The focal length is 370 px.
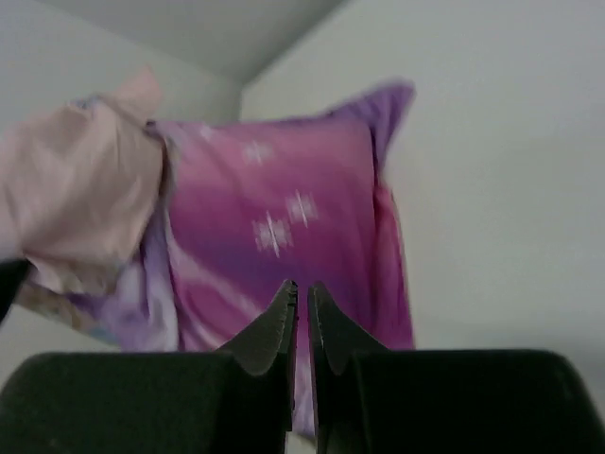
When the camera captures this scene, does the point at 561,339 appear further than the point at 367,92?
No

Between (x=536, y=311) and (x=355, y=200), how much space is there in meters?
0.205

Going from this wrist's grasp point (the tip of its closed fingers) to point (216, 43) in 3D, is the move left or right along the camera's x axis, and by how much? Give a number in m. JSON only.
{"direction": "left", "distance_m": 0.214}

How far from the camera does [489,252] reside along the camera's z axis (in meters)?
0.350

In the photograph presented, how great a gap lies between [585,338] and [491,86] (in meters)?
0.248

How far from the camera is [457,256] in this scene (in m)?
0.378

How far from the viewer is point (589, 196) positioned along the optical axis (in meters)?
0.290

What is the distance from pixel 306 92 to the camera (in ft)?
2.214

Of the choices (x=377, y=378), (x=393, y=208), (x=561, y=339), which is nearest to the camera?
(x=377, y=378)

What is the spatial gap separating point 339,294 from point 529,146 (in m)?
0.227

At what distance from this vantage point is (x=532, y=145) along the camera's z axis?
1.087 ft

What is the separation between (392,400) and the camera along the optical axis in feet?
0.104

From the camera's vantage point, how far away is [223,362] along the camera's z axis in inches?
1.39

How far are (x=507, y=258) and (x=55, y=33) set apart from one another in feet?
3.160

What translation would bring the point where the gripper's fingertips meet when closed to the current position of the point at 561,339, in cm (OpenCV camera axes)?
(20.4, 6.3, 14.2)

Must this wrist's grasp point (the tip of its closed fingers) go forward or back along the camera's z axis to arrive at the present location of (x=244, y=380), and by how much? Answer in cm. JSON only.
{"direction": "back", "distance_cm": 11.1}

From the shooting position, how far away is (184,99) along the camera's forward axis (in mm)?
947

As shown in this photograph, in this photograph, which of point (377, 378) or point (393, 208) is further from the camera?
point (393, 208)

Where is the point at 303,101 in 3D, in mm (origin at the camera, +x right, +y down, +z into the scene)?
(-6, -233, 676)

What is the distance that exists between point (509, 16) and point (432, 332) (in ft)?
1.081

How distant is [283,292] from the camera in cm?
12.5

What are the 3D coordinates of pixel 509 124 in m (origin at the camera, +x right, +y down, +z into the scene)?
(0.193, -0.101, 0.353)

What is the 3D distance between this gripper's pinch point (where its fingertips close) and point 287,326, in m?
0.053

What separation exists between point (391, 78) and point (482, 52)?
13.1 centimetres

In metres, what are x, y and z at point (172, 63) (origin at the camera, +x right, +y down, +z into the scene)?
(-0.340, -0.418, 0.932)

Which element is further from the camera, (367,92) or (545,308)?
(367,92)

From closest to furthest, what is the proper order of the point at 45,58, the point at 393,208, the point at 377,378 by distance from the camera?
1. the point at 377,378
2. the point at 393,208
3. the point at 45,58
